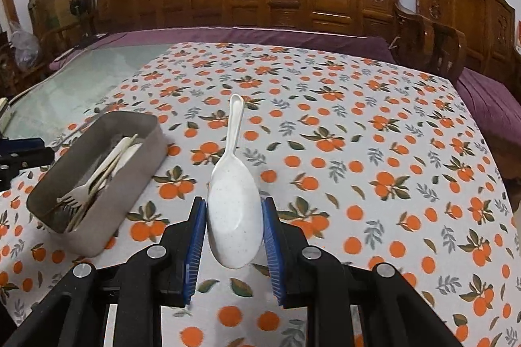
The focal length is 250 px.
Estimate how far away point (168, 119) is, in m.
0.421
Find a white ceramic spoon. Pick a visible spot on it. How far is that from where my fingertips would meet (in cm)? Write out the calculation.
Where the fingertips would meet: at (235, 213), depth ≈ 12.9 cm
White ceramic spoon: at (235, 220), depth ≈ 11.0 cm
Ahead = object depth - fingertip depth = 11.0 - 12.9 = -1.9 cm
Right of the fingertips ≈ 0.0 cm
Down from the fingertips ≈ -0.2 cm
Straight-line distance = sqrt(ahead^2 + right^2 + down^2) = sqrt((-1.9)^2 + 0.0^2 + (-0.2)^2) = 1.9 cm
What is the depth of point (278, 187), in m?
0.292
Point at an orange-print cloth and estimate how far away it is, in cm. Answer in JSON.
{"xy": [371, 155], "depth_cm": 31.1}
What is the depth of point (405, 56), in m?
0.711
